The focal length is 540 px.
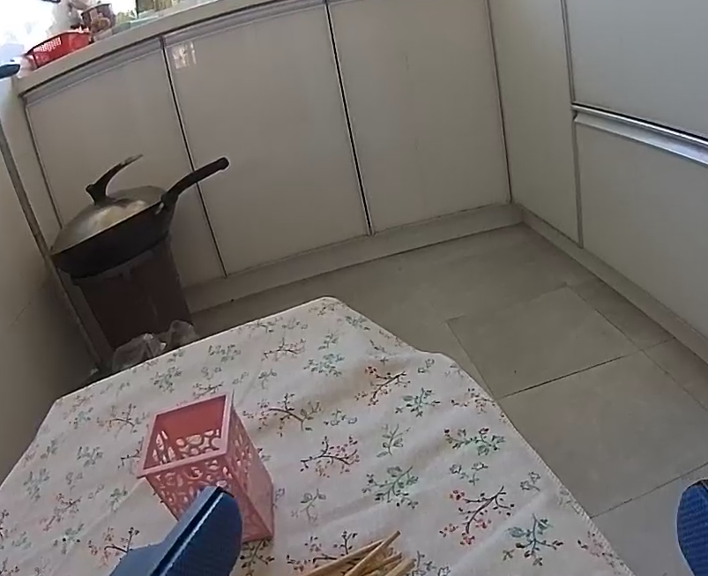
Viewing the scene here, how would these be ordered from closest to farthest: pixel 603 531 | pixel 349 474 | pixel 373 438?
pixel 349 474
pixel 373 438
pixel 603 531

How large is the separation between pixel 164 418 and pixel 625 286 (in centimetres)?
94.3

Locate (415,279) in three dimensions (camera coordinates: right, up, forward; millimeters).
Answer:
(154, 22, 1360)

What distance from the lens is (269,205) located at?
4.540 ft

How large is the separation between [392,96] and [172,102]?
1.793ft

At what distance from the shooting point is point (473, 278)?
1305 millimetres

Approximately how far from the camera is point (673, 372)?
2.678ft

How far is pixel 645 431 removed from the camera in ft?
2.356

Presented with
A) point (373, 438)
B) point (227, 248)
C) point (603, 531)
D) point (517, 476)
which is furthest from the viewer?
point (227, 248)

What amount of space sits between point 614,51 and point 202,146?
951 millimetres

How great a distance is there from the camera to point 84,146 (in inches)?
48.43

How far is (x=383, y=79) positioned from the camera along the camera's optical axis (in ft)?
4.231

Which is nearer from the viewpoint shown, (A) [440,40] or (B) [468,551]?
(B) [468,551]

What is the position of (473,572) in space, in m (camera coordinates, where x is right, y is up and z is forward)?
(0.076, -0.195, 0.330)

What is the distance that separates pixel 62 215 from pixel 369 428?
1.163m

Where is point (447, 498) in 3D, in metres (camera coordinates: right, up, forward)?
(0.070, -0.164, 0.399)

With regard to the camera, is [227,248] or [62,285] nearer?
[62,285]

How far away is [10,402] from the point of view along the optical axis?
0.884 meters

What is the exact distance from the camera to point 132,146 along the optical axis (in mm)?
1256

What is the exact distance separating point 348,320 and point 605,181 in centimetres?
60.1

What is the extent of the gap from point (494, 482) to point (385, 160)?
1094mm

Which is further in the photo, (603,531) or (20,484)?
(603,531)

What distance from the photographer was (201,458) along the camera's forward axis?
1.183 ft
